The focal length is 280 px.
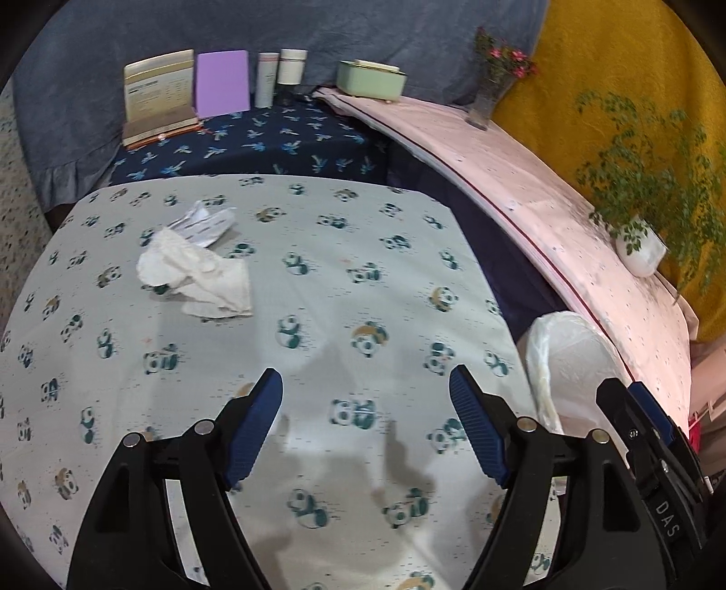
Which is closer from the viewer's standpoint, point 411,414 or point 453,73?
point 411,414

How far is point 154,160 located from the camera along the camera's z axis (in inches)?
16.17

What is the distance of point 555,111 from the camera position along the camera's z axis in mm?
683

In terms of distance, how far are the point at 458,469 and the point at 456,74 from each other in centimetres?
125.8

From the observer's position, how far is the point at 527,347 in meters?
0.274

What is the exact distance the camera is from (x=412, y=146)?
532 millimetres

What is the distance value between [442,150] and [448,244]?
0.260m

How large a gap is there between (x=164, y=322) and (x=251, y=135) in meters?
0.529

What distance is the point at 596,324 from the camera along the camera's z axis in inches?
12.69

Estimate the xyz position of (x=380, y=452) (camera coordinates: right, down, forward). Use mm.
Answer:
(12, 119, 186)

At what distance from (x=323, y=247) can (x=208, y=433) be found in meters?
0.256

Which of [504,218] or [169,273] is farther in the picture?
[504,218]

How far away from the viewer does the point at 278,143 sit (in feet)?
1.749

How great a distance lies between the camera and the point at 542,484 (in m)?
0.047

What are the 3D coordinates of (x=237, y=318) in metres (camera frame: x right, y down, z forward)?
(-0.113, 0.021, 0.229)

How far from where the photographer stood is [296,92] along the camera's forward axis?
732mm

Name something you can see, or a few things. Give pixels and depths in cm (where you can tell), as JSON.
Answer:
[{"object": "card stand", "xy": [159, 91]}, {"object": "panda-print cloth", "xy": [318, 282], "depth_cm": 27.4}, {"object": "green box", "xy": [369, 78], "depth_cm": 63.7}, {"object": "crumpled white tissue", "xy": [200, 277], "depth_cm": 22.6}, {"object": "purple card", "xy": [222, 84], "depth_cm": 55.6}, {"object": "crumpled wrapper", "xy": [204, 222], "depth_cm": 24.5}]

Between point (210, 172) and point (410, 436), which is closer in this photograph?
point (410, 436)
